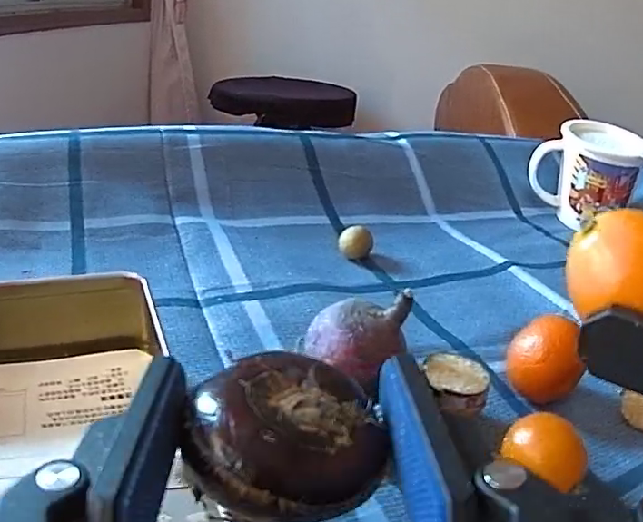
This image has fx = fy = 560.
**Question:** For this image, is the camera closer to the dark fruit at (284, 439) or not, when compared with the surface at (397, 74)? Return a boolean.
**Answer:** True

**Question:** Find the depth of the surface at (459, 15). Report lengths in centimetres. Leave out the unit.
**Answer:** 233

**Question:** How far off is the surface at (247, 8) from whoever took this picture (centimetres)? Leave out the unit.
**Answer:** 244

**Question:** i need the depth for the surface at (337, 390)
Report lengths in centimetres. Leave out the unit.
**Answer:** 11

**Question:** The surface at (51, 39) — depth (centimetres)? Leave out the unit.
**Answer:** 157

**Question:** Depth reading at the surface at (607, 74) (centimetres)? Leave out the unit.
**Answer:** 233

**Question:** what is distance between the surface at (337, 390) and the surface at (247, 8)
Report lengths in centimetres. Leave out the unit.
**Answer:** 265

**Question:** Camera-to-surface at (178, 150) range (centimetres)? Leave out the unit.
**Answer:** 46

